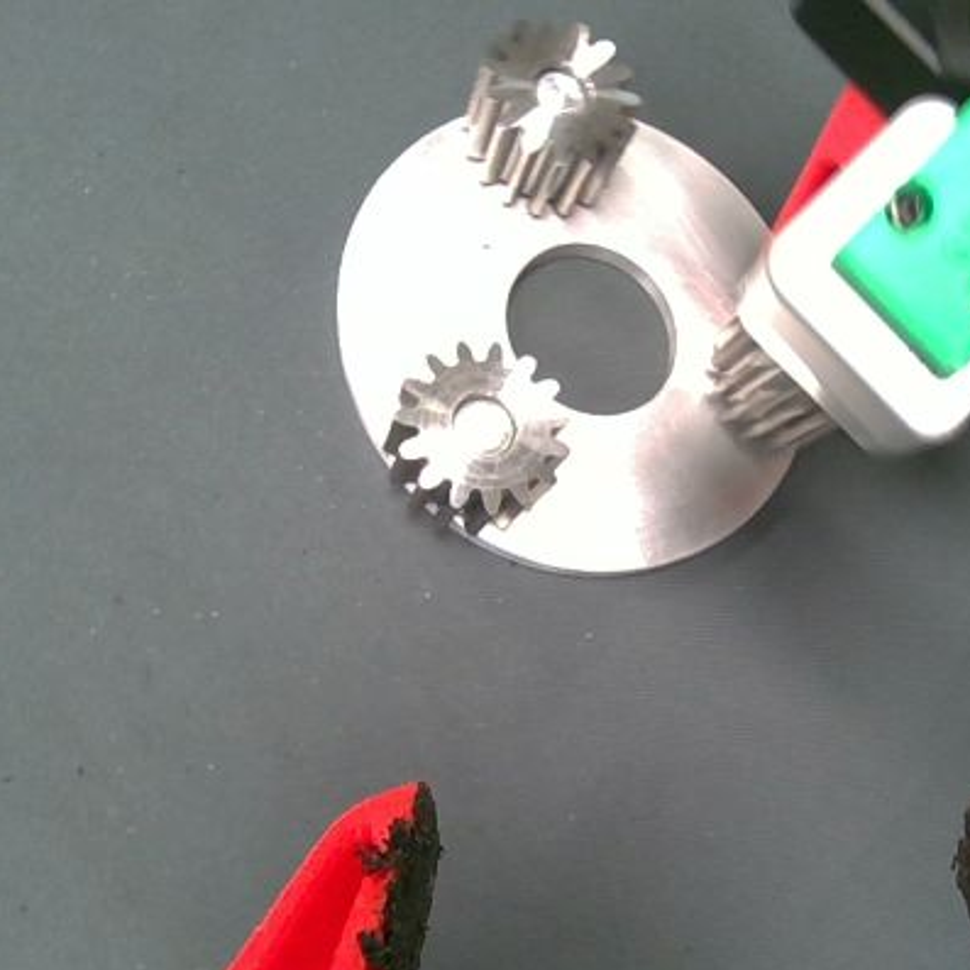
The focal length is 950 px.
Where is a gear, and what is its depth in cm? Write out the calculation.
Pixel: (550, 116)
Opposite edges: (477, 80), (621, 152)
Span in pixels = √((621 − 477)² + (152 − 80)²) = 161 px
Real span ≈ 4.2 cm
Depth = focal length × real span / span in pixels = 950 × 4.2 / 161 = 24.8 cm
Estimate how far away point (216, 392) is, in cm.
23.6
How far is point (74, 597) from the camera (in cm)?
21.9
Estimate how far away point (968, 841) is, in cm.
9.6
